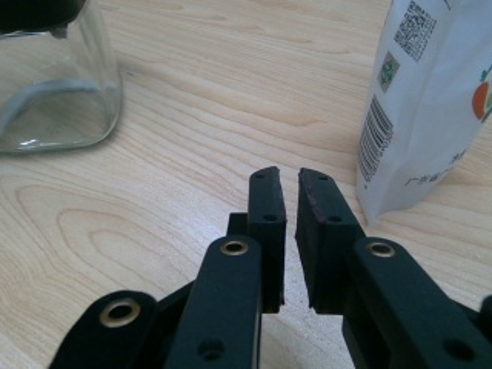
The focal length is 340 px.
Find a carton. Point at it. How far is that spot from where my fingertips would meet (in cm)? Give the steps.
Where the fingertips would meet: at (287, 203), depth ≈ 11.2 cm
Carton: at (434, 108), depth ≈ 11.5 cm
Ahead = object depth − fingertip depth = 11.5 − 11.2 = 0.3 cm
Right of the fingertips ≈ 5.1 cm
Down from the fingertips ≈ -3.3 cm
Straight-line distance = √(ahead² + right² + down²) = √(0.3² + 5.1² + (-3.3)²) = 6.1 cm
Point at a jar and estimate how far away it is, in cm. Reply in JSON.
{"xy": [34, 93], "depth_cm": 15.4}
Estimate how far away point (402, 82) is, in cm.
12.2
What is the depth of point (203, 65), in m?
0.246
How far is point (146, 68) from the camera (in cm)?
24.2
